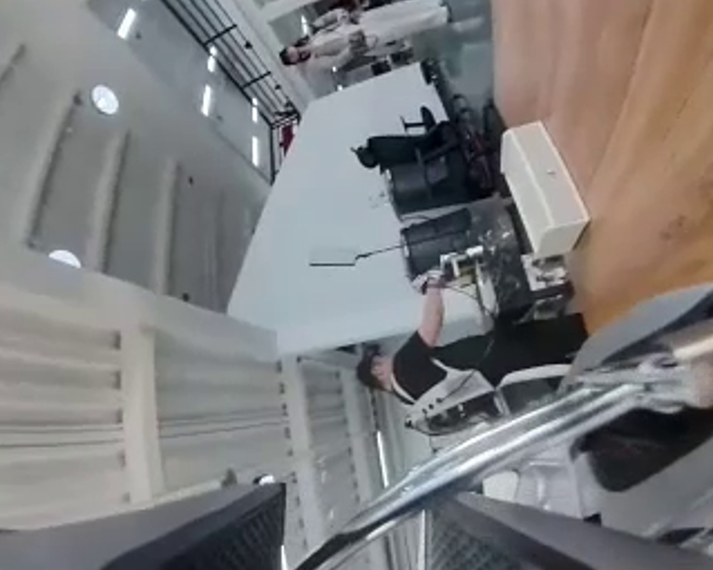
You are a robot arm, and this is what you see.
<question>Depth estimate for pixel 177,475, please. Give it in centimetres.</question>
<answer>Looking through the camera, pixel 177,475 is about 199.2 cm away.</answer>
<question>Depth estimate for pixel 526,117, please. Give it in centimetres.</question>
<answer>Looking through the camera, pixel 526,117 is about 74.0 cm away.</answer>
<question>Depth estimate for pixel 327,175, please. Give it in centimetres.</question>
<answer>Looking through the camera, pixel 327,175 is about 458.2 cm away.</answer>
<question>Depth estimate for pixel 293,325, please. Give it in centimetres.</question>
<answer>Looking through the camera, pixel 293,325 is about 340.3 cm away.</answer>
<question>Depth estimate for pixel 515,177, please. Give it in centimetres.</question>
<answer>Looking through the camera, pixel 515,177 is about 71.2 cm away.</answer>
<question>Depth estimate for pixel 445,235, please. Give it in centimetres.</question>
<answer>Looking through the camera, pixel 445,235 is about 319.2 cm away.</answer>
